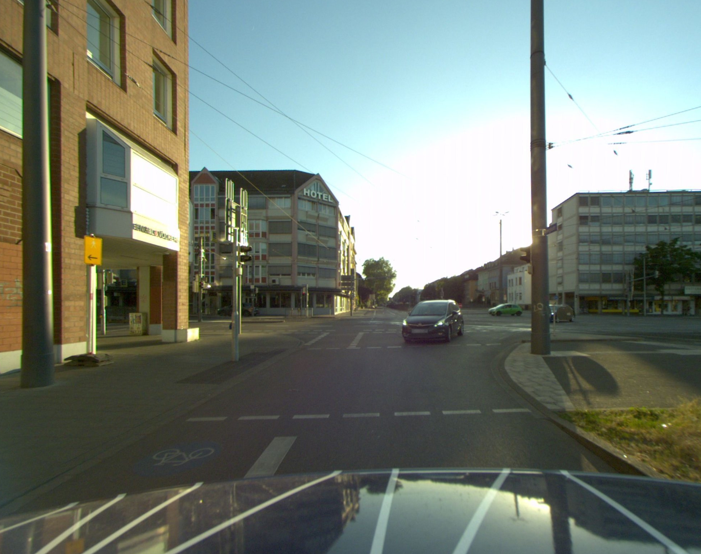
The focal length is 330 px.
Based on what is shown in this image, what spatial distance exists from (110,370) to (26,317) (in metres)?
2.52

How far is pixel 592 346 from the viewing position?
10269 mm

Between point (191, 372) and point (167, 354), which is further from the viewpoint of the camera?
point (167, 354)

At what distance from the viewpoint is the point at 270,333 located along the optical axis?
1868 centimetres

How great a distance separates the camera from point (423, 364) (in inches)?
332

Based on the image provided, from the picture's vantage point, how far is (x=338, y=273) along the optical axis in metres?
48.7

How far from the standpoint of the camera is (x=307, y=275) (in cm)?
4591

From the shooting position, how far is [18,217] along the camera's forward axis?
651 cm

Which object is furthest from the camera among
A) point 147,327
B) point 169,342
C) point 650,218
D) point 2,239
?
point 650,218

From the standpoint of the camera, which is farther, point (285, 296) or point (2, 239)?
point (285, 296)

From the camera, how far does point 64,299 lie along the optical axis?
871 centimetres

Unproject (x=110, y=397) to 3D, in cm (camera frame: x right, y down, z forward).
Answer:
(-417, 216, 630)

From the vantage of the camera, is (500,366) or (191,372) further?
(191,372)

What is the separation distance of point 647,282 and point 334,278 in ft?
153

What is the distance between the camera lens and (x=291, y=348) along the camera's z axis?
12.4 m

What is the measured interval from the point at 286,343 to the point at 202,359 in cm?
408

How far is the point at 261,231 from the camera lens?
46176 millimetres

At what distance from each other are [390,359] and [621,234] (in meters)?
57.8

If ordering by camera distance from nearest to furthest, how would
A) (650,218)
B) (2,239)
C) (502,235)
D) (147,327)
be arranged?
(2,239) → (147,327) → (502,235) → (650,218)

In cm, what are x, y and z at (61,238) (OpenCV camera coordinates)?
(-659, -83, 878)

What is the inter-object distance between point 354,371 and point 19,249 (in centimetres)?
643

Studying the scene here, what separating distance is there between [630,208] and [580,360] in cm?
5700

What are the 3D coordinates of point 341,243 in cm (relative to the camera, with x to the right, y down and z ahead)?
(-96, -521, 5394)
